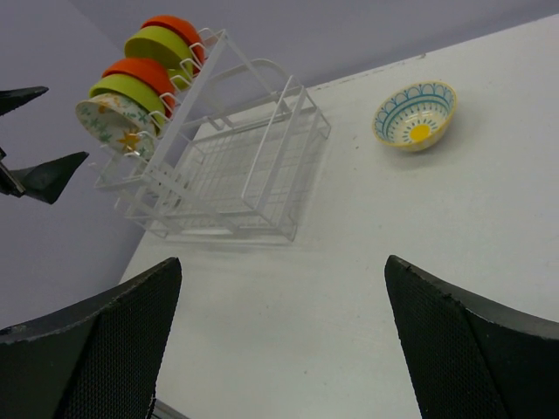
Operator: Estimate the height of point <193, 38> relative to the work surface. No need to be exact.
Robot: approx. 0.27 m
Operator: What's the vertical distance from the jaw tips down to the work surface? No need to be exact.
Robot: approx. 0.31 m
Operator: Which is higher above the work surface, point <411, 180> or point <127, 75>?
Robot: point <127, 75>
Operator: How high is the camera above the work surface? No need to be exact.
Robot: approx. 0.41 m
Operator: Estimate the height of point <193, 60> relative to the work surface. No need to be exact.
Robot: approx. 0.25 m
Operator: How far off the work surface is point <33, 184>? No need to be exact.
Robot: approx. 0.32 m
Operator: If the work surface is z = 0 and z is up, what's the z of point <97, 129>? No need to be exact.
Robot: approx. 0.29 m
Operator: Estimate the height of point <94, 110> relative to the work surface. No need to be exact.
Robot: approx. 0.31 m
